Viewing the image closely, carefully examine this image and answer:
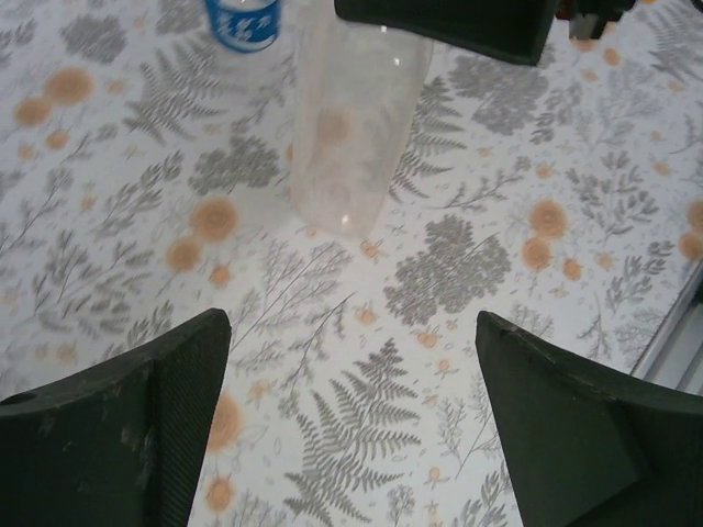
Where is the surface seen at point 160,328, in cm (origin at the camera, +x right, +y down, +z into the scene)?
(-15.6, 5.4, 36.0)

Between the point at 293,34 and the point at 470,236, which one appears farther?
the point at 293,34

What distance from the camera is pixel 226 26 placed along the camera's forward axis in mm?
333

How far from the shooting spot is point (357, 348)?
0.38 metres

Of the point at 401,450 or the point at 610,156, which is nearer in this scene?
the point at 401,450

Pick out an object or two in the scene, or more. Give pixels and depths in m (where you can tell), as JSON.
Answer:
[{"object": "worktop", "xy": [461, 275], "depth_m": 0.405}, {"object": "plain bottle", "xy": [352, 143]}]

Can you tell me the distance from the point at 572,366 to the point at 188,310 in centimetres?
33.1

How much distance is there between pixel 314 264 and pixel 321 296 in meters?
0.03

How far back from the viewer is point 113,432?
0.08m

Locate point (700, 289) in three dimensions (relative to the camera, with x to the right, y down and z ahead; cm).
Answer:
(36.0, 2.5, 43.5)

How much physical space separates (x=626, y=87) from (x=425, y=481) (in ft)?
1.59

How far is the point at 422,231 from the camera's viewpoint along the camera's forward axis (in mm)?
412

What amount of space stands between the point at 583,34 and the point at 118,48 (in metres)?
0.44

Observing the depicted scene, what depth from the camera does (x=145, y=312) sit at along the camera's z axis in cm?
36.2

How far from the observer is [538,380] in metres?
0.10

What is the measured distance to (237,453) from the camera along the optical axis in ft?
1.12

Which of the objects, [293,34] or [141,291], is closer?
[141,291]

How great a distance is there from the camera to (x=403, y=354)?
37.9 centimetres
